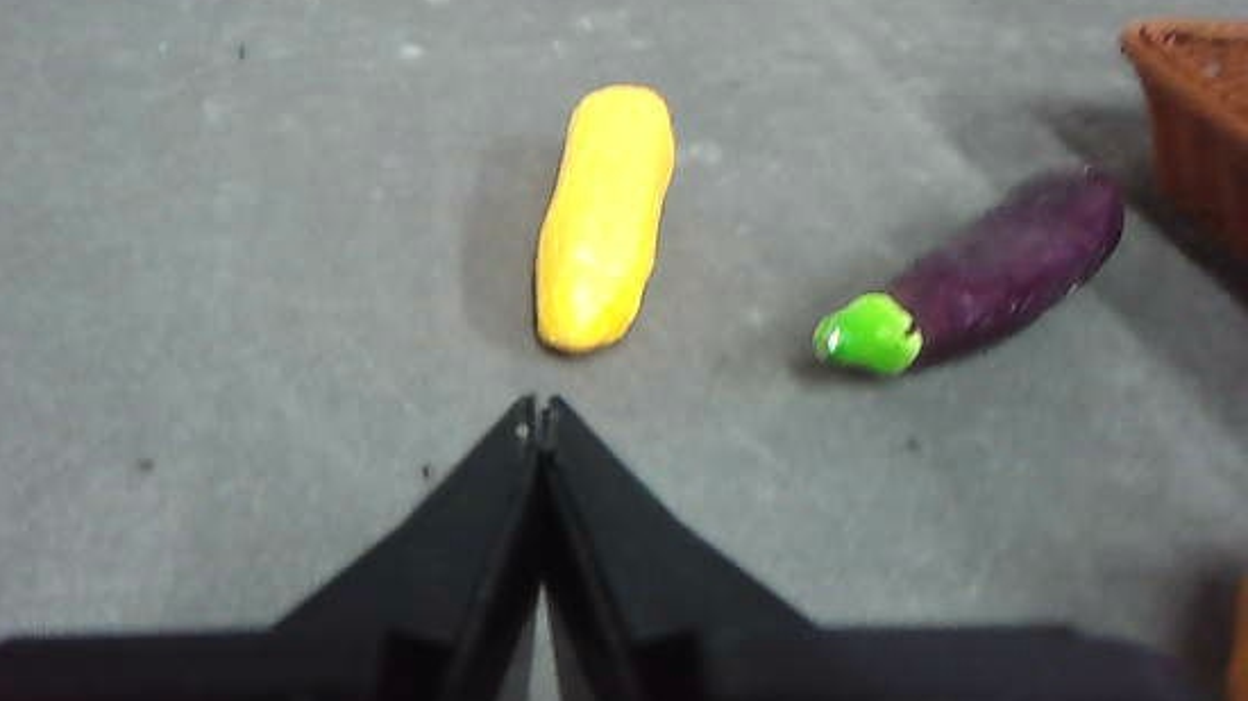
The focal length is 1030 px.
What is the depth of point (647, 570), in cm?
8.7
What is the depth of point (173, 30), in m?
0.475
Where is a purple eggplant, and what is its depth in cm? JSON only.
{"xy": [985, 273], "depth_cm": 33.8}
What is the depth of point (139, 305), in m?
0.316
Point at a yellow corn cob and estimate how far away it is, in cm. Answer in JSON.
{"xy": [604, 216], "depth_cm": 32.9}
